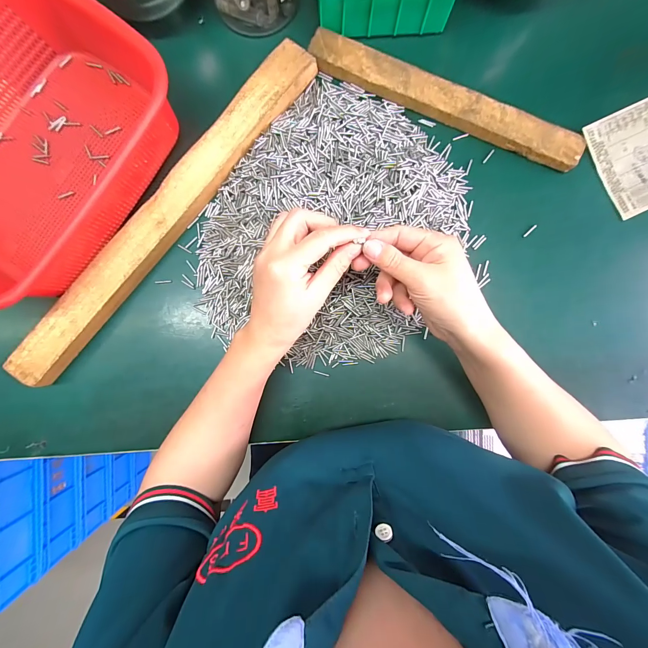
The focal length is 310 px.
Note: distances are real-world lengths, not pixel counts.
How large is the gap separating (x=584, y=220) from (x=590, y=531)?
1.013 feet

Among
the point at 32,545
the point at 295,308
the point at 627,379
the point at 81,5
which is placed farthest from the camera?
the point at 32,545

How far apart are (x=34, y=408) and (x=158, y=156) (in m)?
0.309

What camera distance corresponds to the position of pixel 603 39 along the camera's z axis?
14.16 inches

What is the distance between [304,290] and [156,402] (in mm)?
223

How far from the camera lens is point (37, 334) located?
319 mm

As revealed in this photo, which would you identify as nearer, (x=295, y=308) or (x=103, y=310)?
(x=295, y=308)

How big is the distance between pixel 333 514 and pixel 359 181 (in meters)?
0.305

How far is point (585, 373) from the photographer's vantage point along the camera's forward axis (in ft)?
1.086

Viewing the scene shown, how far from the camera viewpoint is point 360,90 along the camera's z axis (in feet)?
1.119

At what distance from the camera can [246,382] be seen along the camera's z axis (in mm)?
270

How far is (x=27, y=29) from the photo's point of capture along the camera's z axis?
31.2 cm

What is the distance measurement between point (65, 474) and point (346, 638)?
0.887 meters

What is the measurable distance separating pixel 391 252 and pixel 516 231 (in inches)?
7.35

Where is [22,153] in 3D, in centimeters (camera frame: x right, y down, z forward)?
(-33.3, -18.9, 33.9)

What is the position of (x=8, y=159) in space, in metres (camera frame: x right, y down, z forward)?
(-0.347, -0.181, 0.337)

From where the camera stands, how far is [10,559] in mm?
604

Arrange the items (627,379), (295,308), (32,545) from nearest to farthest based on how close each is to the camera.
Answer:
(295,308) < (627,379) < (32,545)

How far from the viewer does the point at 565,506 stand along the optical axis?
0.189m

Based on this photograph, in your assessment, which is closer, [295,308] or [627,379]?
[295,308]

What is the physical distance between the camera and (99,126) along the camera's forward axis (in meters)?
0.334

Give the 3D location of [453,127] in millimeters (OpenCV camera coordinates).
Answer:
(144, -217, 339)
